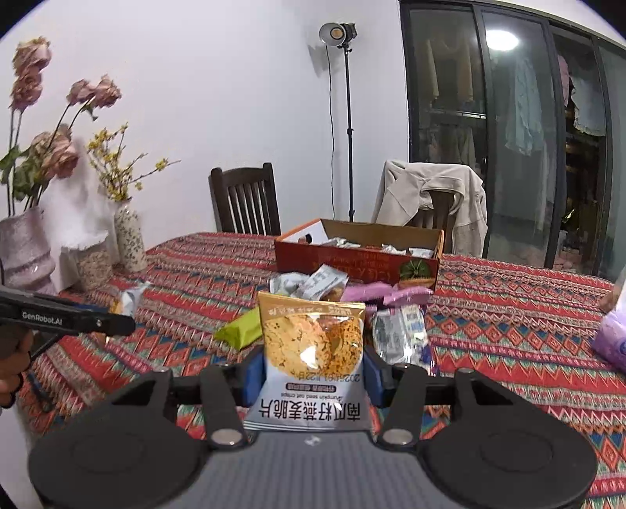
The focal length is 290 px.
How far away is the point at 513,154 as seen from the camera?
60.40 inches

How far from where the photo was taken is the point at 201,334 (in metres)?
0.402

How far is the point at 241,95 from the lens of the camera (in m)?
1.054

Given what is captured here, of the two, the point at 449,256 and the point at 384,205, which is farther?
the point at 384,205

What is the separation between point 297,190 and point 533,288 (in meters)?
1.352

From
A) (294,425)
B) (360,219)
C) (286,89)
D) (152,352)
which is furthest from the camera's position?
(360,219)

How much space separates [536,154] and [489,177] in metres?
0.449

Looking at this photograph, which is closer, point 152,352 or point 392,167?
point 152,352

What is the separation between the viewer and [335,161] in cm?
182.4

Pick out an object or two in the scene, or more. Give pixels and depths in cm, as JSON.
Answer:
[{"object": "upside-down matching packet", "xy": [311, 352], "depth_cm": 12.0}]

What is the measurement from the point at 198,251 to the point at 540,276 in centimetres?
90.1

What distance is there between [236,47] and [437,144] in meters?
1.469

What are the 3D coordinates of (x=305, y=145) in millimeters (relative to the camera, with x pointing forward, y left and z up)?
(1585, 52, 813)

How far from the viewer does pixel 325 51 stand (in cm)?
156.7

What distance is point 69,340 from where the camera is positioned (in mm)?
366

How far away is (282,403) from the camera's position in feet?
0.362

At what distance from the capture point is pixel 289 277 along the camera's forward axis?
1.693 ft

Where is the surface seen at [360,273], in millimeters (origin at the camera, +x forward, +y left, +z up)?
(534, -86, 18)
